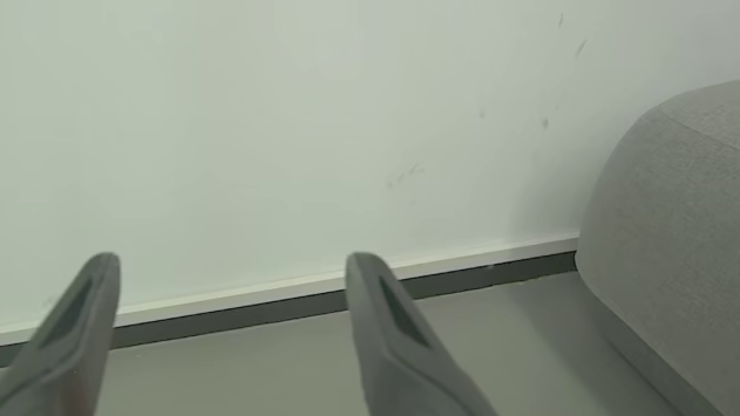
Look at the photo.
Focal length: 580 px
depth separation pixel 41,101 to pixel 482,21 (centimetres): 15.2
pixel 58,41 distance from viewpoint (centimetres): 55.5
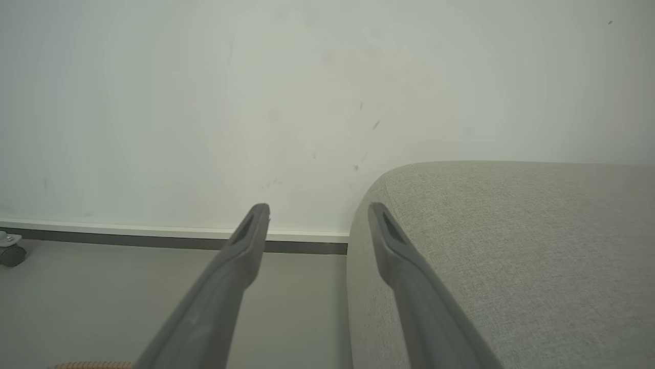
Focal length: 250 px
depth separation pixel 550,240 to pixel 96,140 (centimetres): 31.1
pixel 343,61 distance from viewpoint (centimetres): 42.4
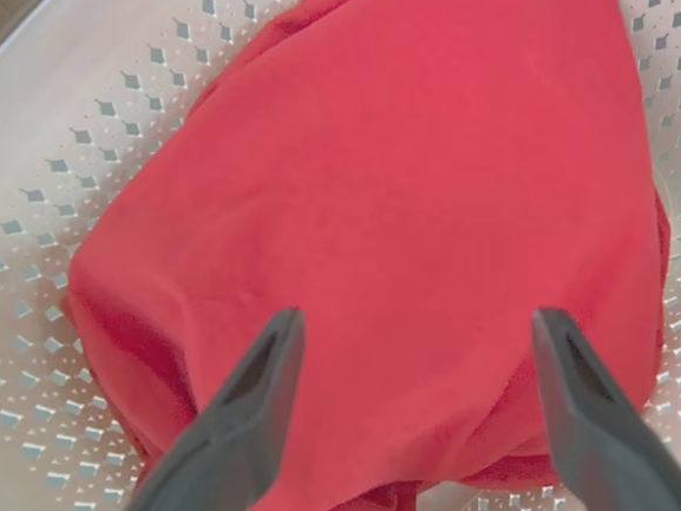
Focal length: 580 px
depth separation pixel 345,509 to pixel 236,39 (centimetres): 6.4
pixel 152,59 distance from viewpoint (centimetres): 21.9
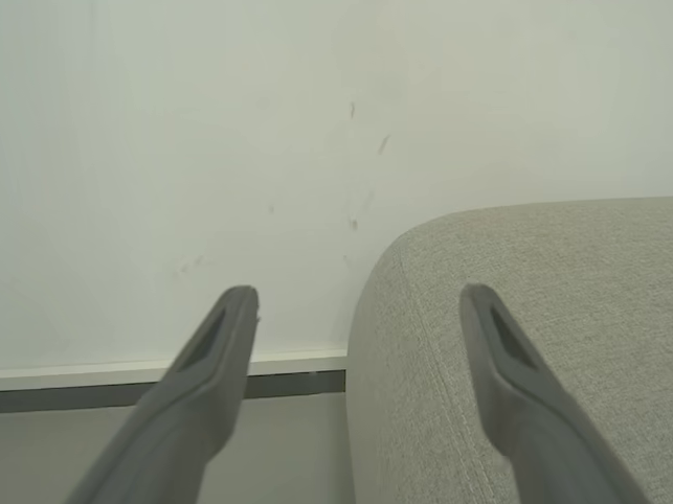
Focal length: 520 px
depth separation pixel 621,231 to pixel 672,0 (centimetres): 12.7
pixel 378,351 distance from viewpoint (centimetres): 35.4
